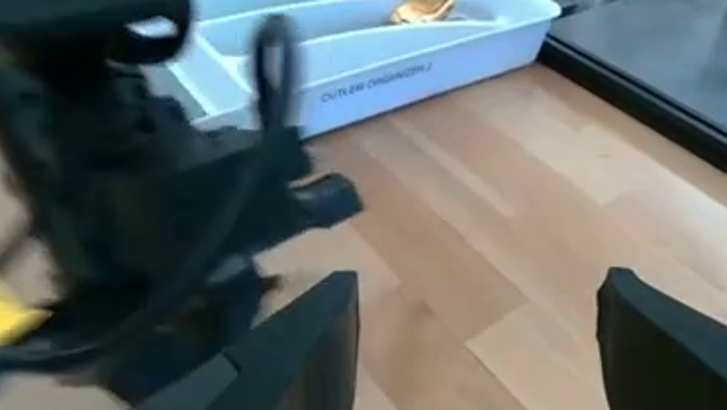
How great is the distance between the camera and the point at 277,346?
0.251 feet

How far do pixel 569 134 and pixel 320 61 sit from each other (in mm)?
184

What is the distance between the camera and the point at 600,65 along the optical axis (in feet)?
1.618

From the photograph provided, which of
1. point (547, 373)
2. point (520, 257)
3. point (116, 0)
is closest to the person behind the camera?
point (116, 0)

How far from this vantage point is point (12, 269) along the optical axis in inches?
13.68

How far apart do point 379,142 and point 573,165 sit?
0.132m

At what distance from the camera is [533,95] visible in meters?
0.487

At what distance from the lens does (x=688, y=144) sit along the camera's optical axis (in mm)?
436

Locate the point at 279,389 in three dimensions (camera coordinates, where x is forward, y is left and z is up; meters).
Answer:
(0.066, 0.008, -0.019)

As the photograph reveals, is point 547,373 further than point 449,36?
No

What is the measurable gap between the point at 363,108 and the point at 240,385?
37.8cm

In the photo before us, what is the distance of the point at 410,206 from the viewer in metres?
0.387

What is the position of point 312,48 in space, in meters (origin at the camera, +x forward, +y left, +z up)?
(0.445, 0.034, 0.109)

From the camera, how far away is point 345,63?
45.6cm

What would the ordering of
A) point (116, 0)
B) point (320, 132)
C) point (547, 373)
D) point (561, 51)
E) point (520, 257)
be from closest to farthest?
point (116, 0), point (547, 373), point (520, 257), point (320, 132), point (561, 51)

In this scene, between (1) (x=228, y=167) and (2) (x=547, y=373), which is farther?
(2) (x=547, y=373)

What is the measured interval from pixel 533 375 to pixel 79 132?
218mm

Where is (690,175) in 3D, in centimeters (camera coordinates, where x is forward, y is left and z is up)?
(41.2, -22.2, 2.0)

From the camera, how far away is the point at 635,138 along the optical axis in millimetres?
446

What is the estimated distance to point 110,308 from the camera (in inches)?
7.96

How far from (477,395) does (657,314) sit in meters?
0.220

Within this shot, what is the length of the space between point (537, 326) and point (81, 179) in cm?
22.1
